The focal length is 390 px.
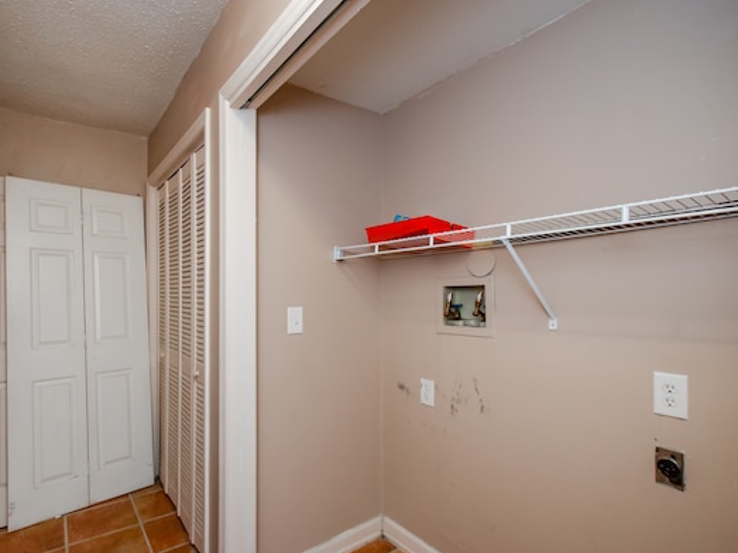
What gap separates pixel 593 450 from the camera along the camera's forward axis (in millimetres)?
1310

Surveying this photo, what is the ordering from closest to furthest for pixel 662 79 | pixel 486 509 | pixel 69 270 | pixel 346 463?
pixel 662 79 → pixel 486 509 → pixel 346 463 → pixel 69 270

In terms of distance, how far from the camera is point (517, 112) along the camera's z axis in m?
1.54

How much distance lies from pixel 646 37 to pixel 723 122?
35cm

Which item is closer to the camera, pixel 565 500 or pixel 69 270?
pixel 565 500

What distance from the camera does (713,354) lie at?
1.09 m

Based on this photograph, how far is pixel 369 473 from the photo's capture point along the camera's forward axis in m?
2.01

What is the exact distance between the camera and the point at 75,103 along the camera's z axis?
2197 millimetres

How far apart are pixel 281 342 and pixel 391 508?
3.54 feet

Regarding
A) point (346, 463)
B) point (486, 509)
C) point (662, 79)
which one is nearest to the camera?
point (662, 79)

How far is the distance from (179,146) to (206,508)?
5.59ft

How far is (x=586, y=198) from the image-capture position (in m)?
1.35

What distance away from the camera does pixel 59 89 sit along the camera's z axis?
80.6 inches

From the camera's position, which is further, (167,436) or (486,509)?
(167,436)

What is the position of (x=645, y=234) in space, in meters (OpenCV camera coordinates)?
(0.82, -0.12, 1.21)

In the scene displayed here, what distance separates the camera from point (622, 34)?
1275 mm

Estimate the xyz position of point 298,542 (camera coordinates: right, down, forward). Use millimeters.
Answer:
(-323, 1204, 1732)

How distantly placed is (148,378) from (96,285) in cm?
67

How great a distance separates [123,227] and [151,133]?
26.4 inches

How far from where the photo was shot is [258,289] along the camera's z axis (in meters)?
1.64

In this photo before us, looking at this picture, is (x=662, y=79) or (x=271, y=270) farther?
(x=271, y=270)

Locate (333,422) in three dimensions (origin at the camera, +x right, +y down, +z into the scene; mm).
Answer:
(-175, 707, 1870)

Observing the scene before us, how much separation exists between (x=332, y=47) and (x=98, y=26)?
976 millimetres
